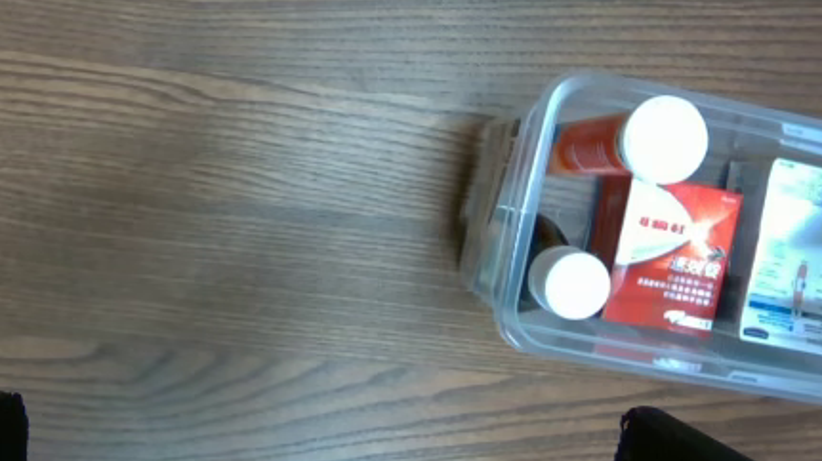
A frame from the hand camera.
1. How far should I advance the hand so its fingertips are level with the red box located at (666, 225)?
9.4 in.
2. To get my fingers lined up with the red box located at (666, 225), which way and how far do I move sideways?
That's 7.8 in to the right.
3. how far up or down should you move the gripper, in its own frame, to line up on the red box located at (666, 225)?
The gripper should go 3.6 in down.
